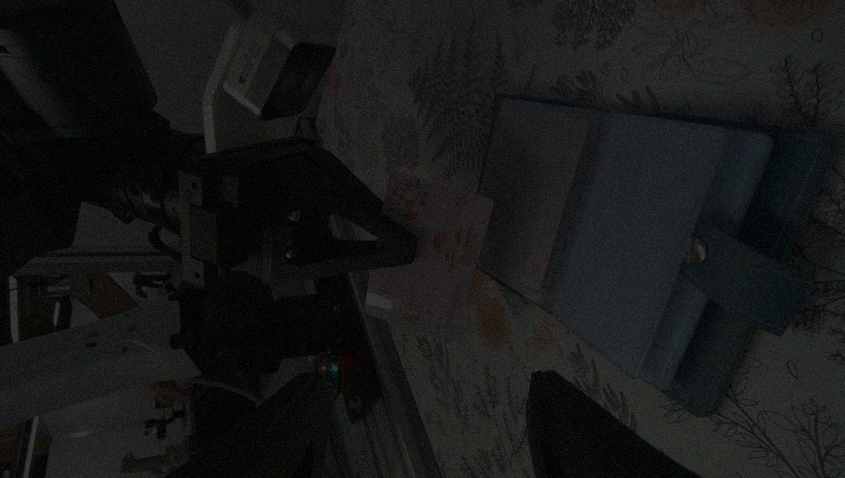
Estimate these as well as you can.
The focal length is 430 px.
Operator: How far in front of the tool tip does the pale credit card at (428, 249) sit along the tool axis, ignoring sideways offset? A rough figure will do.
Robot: I'd say 0.13 meters.
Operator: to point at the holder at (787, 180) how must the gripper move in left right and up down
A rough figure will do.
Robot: The offset is 0.11 meters right and 0.03 meters up.
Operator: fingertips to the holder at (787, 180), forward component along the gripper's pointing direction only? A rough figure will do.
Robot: Around 0.06 meters to go.
